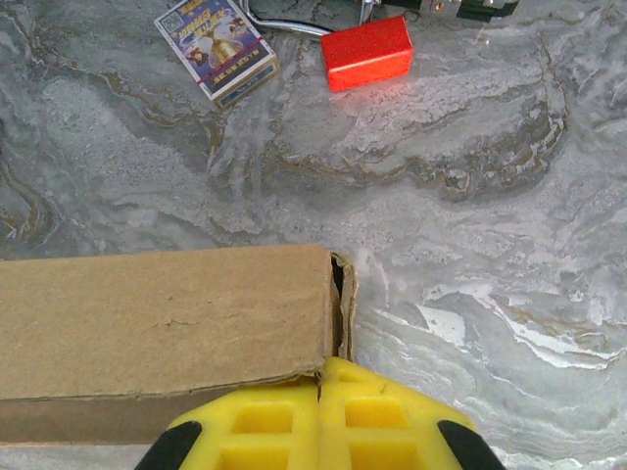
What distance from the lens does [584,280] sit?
9.92 inches

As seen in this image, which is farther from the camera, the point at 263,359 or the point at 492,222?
the point at 492,222

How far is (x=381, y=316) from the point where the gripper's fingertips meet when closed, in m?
0.176

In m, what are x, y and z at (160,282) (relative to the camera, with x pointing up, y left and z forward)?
(-0.013, 0.042, 0.103)

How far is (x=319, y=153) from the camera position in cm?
28.6

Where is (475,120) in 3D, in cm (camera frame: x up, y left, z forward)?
(8.4, -11.7, 27.7)

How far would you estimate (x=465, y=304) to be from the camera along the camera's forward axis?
25.8 centimetres

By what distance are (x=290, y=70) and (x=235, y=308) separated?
0.254 meters

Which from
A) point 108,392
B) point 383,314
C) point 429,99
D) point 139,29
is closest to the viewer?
point 108,392

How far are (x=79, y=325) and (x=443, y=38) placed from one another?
305 millimetres

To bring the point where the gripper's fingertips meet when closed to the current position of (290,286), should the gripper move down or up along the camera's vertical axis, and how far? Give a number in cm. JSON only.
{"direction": "up", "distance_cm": 2.3}

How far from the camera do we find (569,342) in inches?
9.72

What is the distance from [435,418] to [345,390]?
0.059ft

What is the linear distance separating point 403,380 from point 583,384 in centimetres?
11.4

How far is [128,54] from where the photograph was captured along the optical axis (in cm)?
31.8

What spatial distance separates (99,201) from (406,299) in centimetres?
24.5

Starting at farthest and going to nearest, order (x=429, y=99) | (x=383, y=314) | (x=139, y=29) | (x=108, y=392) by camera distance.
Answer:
(x=139, y=29), (x=429, y=99), (x=383, y=314), (x=108, y=392)

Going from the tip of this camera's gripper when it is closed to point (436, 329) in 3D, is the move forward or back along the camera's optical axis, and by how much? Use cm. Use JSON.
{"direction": "forward", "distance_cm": 16.4}

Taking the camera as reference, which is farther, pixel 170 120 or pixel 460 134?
pixel 170 120

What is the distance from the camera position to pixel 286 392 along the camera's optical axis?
7.5 centimetres

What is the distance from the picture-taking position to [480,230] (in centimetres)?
26.4

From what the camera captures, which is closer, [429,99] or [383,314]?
[383,314]

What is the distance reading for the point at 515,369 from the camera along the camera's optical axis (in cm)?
24.8

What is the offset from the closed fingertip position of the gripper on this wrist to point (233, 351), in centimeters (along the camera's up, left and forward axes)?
(1.0, 1.9, -0.9)

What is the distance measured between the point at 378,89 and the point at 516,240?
14.8 centimetres

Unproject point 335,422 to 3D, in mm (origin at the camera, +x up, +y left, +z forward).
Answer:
(-32, -3, 64)

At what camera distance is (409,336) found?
258 millimetres
